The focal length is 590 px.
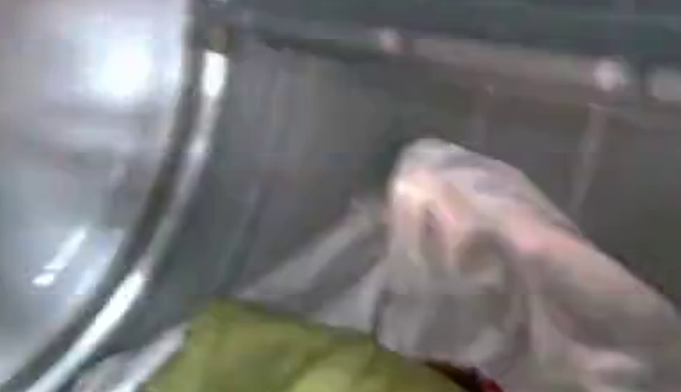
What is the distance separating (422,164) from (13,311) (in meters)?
0.326

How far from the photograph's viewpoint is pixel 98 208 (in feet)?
1.561

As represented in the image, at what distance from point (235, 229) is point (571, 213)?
0.260 metres

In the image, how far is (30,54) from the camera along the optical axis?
421mm

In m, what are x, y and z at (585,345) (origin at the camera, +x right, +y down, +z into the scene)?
(0.113, 0.068, 0.254)

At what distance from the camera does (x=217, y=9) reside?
1.500 ft

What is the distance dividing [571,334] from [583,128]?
0.112 m

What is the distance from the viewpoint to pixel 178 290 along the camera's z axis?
0.472 meters

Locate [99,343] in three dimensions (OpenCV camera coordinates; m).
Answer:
(-0.185, 0.115, 0.472)

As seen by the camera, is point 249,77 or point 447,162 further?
point 249,77

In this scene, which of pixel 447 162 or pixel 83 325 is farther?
pixel 83 325

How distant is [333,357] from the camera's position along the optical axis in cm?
35.6

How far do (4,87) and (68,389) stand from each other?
0.219 m

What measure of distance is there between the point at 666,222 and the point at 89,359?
41.8cm

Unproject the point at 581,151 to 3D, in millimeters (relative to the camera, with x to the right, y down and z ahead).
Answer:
(130, -24, 306)

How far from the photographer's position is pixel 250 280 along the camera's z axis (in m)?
0.437

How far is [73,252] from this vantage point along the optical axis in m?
0.473

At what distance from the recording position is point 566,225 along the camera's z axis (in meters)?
0.303

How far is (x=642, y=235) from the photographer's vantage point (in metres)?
0.283

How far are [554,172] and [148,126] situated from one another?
0.317 meters
